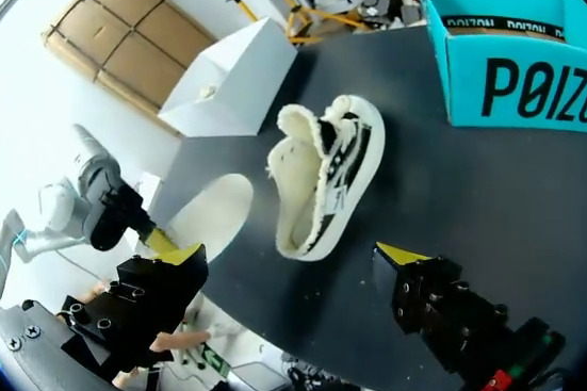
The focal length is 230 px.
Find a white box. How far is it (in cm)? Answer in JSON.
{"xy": [241, 70], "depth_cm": 45.1}
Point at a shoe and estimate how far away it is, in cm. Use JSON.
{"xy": [324, 166], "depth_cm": 23.9}
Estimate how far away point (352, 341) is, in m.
0.217
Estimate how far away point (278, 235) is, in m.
0.297
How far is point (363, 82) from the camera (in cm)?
40.3
